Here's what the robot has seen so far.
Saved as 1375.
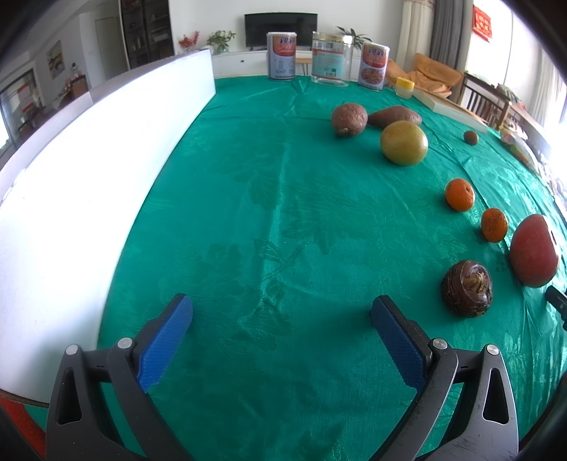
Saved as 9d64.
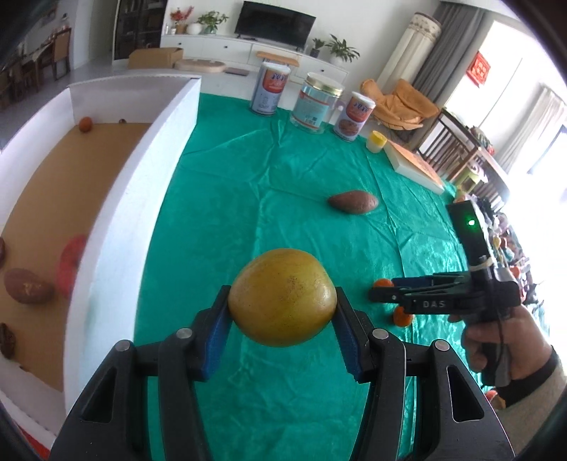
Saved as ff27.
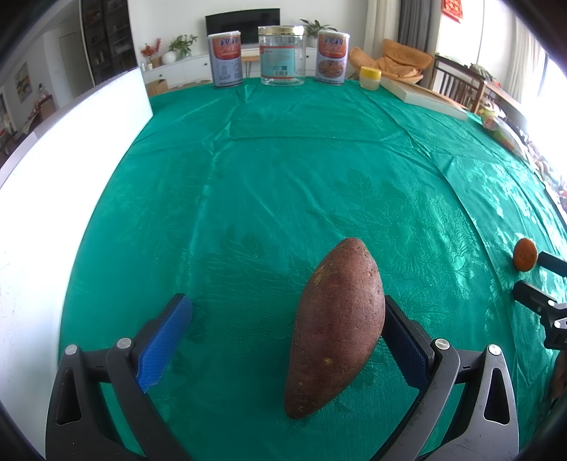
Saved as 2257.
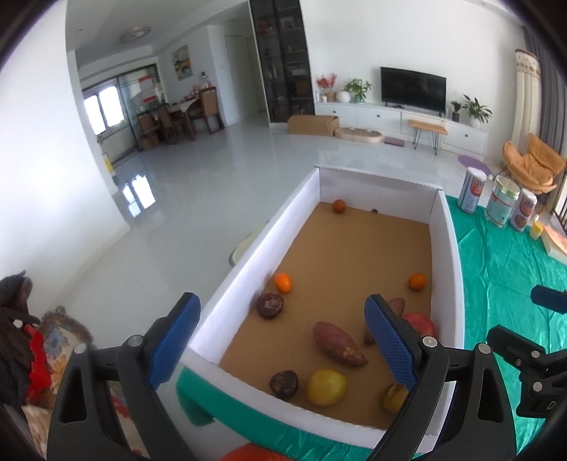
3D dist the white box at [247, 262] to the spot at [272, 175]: 171.0 centimeters.
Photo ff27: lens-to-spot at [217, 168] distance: 18.4 centimeters.
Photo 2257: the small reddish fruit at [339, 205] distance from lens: 49.8 centimeters.
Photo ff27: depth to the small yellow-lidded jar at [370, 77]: 34.4 centimeters.
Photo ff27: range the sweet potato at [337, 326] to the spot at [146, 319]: 10.7 centimeters.
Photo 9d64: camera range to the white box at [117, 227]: 12.7 centimeters.
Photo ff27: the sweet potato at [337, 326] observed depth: 7.3 centimeters.
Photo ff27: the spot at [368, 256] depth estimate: 9.2 centimeters.
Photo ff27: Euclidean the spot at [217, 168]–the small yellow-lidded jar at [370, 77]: 39.9 centimeters.
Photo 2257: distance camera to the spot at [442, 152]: 199.2 centimeters.
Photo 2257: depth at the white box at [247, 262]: 30.2 centimeters.
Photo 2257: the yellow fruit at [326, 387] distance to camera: 20.8 centimeters.
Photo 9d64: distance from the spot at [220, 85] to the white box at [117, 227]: 213.9 centimeters.
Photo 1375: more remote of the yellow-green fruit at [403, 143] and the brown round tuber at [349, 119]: The brown round tuber.
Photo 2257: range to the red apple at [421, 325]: 22.9 centimeters.
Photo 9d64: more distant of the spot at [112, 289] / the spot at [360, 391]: The spot at [360, 391].
